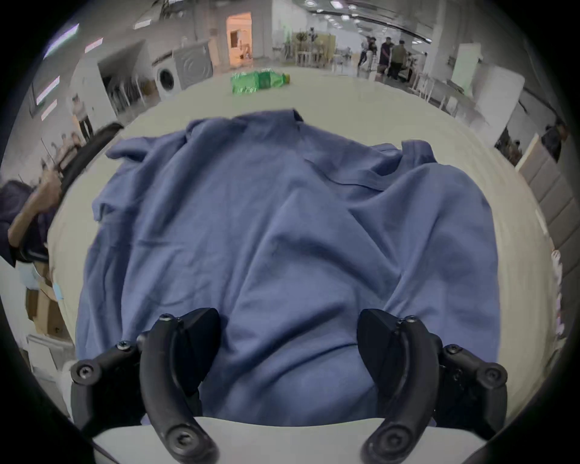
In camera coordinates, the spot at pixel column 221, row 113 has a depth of 22.9 centimeters.
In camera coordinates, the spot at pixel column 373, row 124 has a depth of 22.6 centimeters.
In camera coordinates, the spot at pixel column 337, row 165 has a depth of 19.4 centimeters.
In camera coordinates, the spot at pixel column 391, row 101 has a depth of 33.1 centimeters.
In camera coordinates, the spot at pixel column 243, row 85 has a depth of 31.0 centimeters.
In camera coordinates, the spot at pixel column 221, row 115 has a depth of 22.5 centimeters.
